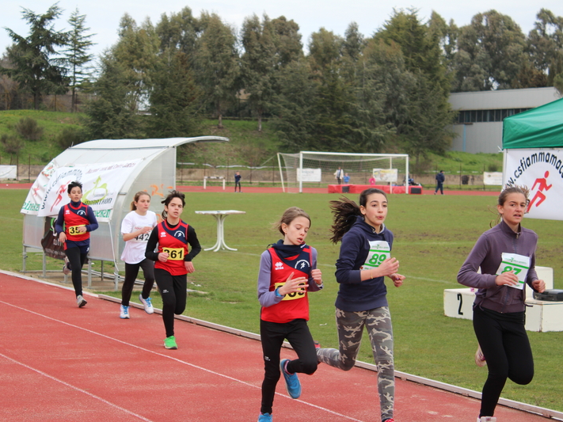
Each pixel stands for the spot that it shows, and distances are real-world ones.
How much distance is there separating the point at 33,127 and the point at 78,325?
219 feet

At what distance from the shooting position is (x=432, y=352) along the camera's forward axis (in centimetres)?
802

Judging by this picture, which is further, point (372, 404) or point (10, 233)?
point (10, 233)

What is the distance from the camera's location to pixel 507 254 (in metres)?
5.11

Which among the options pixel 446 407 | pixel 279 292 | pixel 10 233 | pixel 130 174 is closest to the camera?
pixel 279 292

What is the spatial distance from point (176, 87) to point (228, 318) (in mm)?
69318

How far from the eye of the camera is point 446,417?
18.3 feet

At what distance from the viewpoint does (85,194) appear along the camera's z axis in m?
13.0

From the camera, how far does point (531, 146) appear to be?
32.5ft

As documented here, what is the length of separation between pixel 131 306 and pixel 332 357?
5.86 meters

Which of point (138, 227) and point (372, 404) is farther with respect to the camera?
point (138, 227)

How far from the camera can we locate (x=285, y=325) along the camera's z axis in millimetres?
5247

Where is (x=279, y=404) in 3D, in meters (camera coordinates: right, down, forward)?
(-0.02, 1.72, 5.96)

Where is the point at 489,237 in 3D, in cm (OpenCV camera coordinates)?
(160, 21, 518)

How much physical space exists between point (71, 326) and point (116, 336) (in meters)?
0.88

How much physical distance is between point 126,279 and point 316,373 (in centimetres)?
385

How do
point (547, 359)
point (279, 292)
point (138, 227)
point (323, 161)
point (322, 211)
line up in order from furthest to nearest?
point (323, 161), point (322, 211), point (138, 227), point (547, 359), point (279, 292)

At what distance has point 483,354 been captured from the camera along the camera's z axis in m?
5.11

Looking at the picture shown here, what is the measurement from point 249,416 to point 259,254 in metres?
12.5

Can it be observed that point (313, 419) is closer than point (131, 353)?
Yes

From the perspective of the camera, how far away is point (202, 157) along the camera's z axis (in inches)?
2912

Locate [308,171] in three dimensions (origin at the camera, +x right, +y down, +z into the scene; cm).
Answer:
(235, -345, 5875)

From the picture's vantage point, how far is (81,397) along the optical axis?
233 inches
